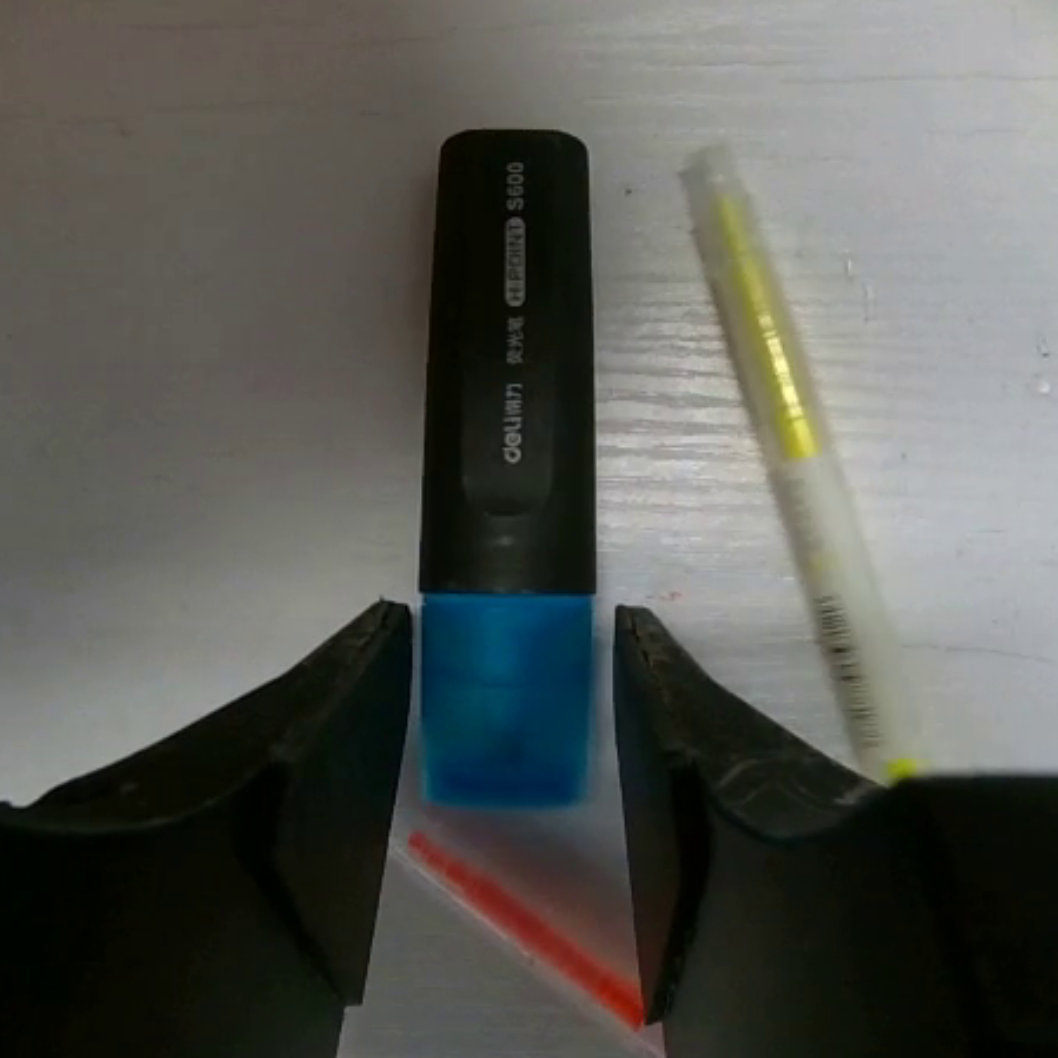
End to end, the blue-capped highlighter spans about 0.104m.
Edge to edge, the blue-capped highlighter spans 0.025m.
